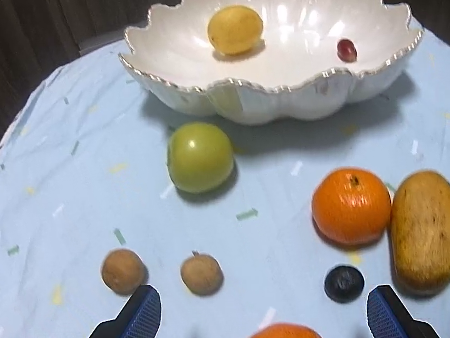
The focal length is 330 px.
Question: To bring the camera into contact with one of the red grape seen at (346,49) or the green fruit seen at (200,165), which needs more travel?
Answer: the red grape

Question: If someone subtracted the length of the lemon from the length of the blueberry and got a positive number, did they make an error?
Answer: yes

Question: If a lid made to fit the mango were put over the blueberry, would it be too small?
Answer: no

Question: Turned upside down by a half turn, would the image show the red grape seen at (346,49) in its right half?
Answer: no

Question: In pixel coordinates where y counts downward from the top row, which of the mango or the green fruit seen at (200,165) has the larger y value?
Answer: the mango

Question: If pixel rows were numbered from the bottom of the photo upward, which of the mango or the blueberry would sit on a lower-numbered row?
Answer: the blueberry

